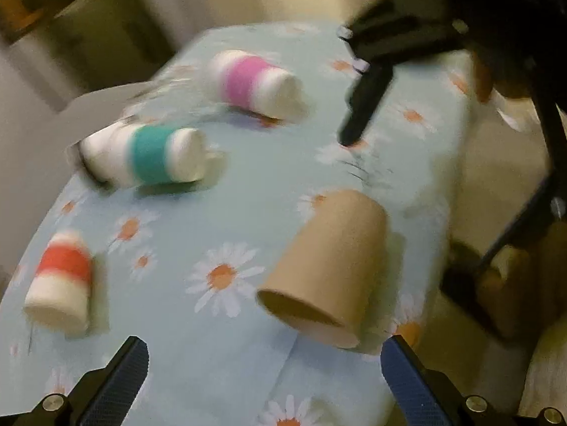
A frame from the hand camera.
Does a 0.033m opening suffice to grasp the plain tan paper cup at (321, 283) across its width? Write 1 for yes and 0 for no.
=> 0
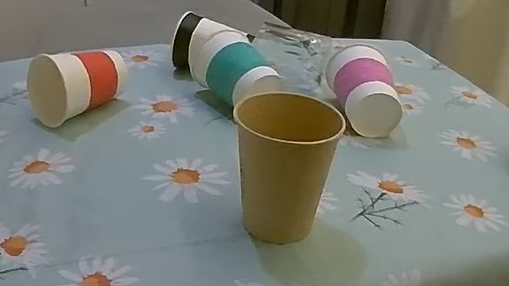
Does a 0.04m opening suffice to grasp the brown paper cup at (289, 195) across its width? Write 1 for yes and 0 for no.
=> 0
